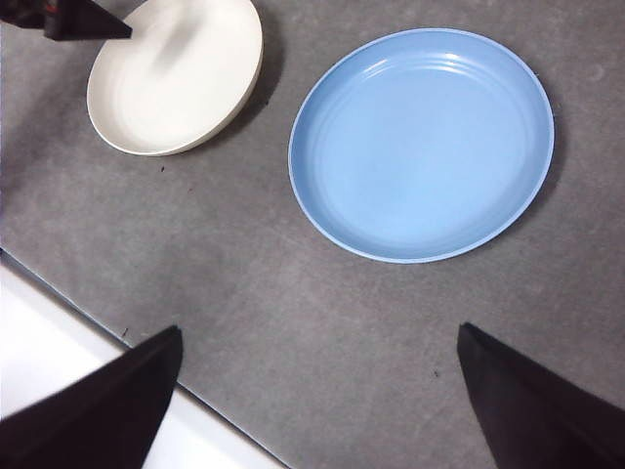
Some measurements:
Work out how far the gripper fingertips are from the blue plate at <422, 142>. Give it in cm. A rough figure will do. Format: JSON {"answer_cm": 27}
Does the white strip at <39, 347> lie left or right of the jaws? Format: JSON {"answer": "left"}
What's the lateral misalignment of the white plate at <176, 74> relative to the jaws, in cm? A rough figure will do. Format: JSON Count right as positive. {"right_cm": -15}
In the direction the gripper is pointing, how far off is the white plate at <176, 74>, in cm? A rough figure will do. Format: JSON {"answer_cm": 38}
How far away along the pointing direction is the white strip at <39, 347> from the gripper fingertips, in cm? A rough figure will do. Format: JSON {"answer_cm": 24}
